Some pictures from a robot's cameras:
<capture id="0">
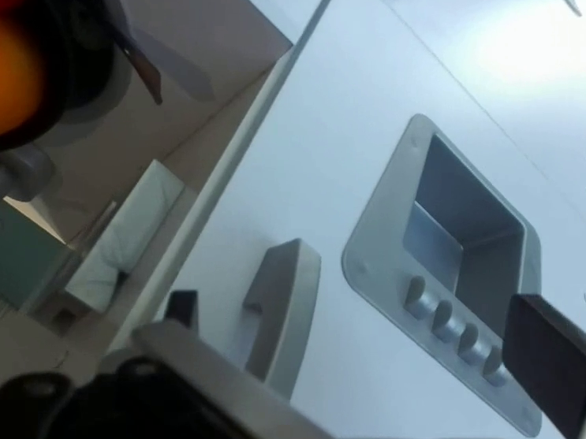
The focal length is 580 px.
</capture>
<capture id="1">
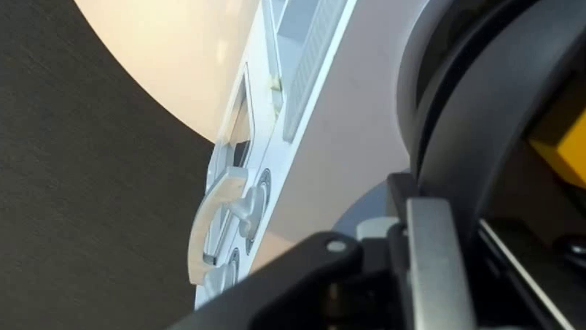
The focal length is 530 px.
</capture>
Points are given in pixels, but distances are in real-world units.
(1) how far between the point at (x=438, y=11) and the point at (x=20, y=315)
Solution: 213.8 centimeters
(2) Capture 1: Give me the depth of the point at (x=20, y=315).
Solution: 200.9 centimeters
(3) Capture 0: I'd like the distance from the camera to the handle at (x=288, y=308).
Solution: 17.6 centimeters
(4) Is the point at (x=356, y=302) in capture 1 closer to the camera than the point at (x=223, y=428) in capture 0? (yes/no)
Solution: no
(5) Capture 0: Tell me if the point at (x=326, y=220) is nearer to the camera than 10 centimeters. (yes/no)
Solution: no
